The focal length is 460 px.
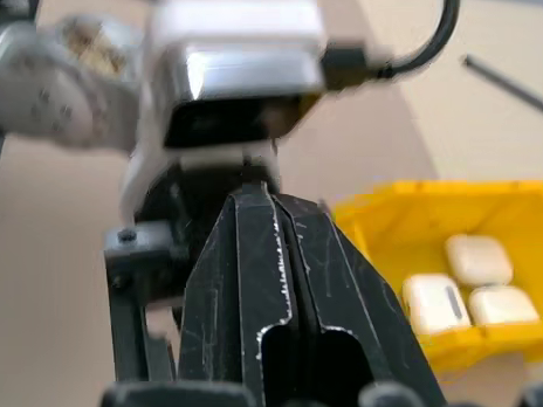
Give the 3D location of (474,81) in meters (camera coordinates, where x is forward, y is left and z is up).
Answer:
(0.580, -0.250, 0.151)

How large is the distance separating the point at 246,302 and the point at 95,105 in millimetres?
184

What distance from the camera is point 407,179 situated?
44.3cm

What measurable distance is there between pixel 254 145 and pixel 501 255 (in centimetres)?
31.1

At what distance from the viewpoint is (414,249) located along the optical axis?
1.280 feet

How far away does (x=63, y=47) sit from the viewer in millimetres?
203

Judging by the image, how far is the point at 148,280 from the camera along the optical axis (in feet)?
0.46

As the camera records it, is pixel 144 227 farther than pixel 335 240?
Yes

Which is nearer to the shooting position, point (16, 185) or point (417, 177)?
point (16, 185)

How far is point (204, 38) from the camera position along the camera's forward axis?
115 millimetres

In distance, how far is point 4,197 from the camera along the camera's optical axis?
0.32 m

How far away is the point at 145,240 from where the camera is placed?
14.2 centimetres

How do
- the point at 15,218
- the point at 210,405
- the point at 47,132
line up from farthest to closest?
the point at 15,218
the point at 47,132
the point at 210,405

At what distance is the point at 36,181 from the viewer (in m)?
0.34

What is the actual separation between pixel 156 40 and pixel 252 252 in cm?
7.4

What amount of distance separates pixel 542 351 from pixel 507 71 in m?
0.40

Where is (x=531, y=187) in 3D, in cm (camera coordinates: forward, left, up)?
(36.7, -19.8, 1.3)

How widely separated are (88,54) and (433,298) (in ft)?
0.92

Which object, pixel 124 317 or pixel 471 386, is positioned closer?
pixel 124 317

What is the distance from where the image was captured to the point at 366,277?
7.0 cm

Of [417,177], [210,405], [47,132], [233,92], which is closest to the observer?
[210,405]

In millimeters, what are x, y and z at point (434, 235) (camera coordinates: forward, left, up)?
(388, -132, -25)

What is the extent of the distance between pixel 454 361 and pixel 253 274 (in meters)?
0.28
